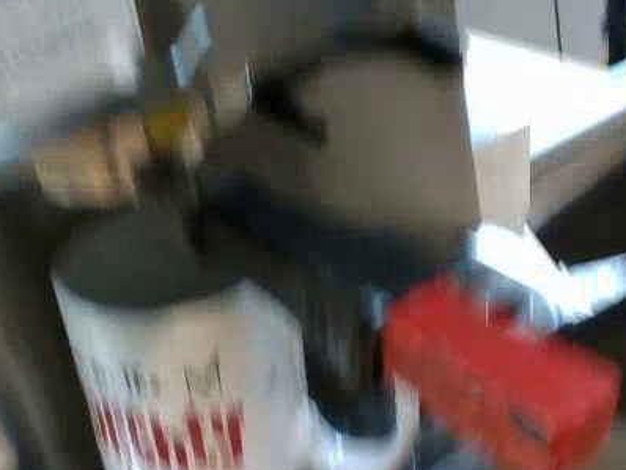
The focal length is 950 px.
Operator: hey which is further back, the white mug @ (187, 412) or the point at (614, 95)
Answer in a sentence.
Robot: Between the white mug @ (187, 412) and the point at (614, 95), the greater distance from the camera belongs to the point at (614, 95).
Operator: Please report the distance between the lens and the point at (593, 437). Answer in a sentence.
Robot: The point at (593, 437) has a depth from the camera of 0.178 m.
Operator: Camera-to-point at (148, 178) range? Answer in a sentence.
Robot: From the viewpoint of this photo, the point at (148, 178) is 0.263 m away.
